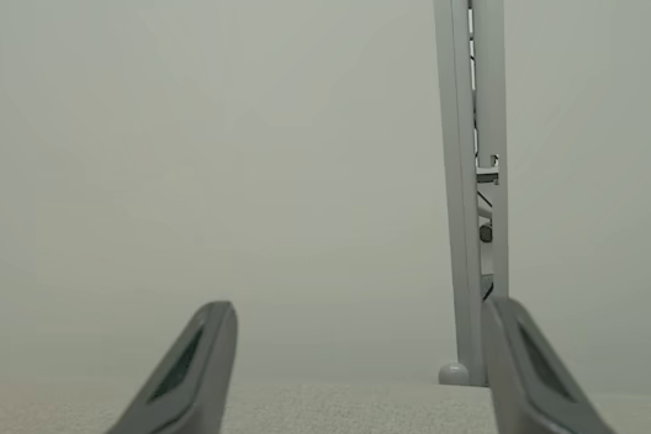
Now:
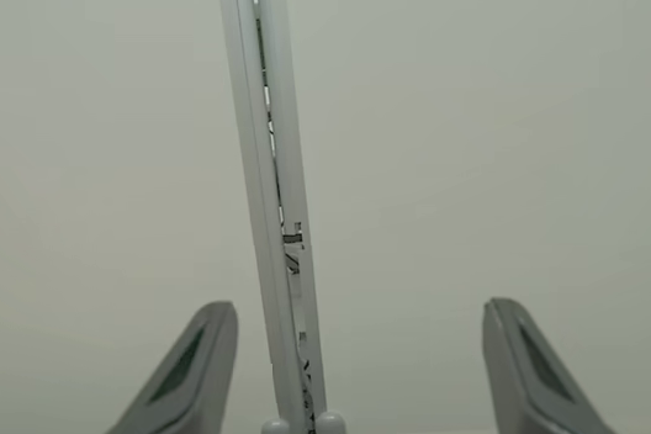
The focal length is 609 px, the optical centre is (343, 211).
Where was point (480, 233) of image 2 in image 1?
out of view
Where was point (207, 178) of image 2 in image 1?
[399, 109]
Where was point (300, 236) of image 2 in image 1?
[496, 175]
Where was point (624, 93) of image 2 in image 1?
out of view
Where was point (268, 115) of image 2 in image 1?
[468, 40]
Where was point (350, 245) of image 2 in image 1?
[551, 187]
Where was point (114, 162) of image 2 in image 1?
[305, 90]
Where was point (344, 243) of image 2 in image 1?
[544, 184]
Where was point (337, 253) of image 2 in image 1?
[535, 195]
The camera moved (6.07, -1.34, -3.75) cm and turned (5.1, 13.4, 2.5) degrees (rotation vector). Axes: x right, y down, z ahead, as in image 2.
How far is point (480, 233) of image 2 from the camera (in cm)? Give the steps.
Same point in image 1: out of view, so can't triangulate
Estimated depth ≈ 74.4 cm
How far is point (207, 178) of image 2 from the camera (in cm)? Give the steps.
Same point in image 1: (399, 109)
Lens distortion: small
Corrected for the turn = (399, 109) rotated by (-5.1, -13.4, -2.5) degrees = (253, 165)
Disparity in x = 253 - 207 = 46 px
Pixels from centre = 253 - 343 = -90 px
Depth = (focal length * move right - pixels from centre * move ahead) / disparity = (609 * 6.07 - (-90) * (-3.75)) / 46 = (3696.63 - 337.5) / 46 = 3359.13 / 46 = 73.0 cm
